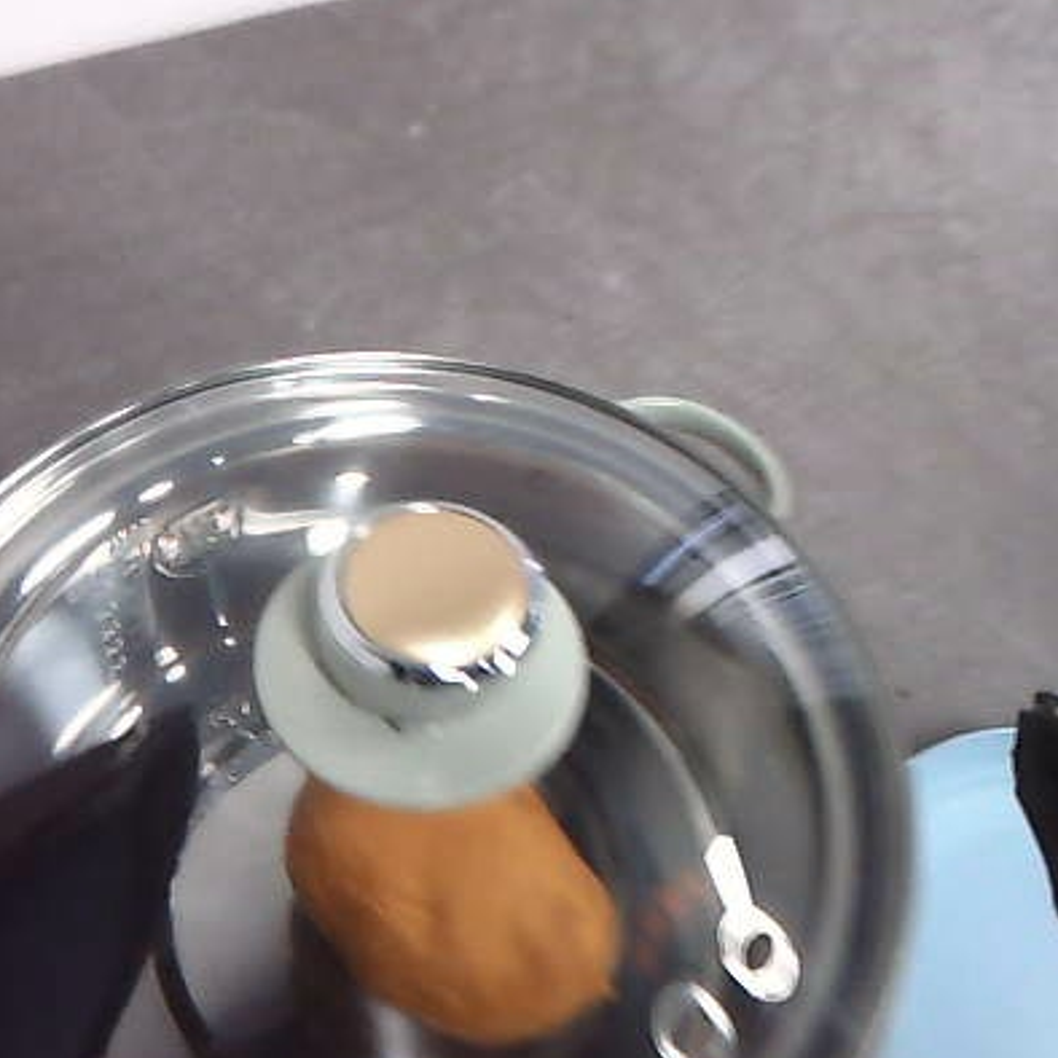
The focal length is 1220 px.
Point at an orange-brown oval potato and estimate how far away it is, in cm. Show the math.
Location: (465, 914)
Opposite edges: (311, 910), (617, 918)
Size in pixels = sqrt((617 - 311)^2 + (918 - 910)^2) = 306 px
Actual size ≈ 7.8 cm
Distance = focal length * actual size / size in pixels = 1220 * 7.8 / 306 = 31.1 cm
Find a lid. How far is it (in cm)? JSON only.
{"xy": [715, 852], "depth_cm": 33.8}
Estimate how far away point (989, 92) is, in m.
0.814
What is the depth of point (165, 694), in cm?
34.6
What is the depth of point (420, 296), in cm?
58.8
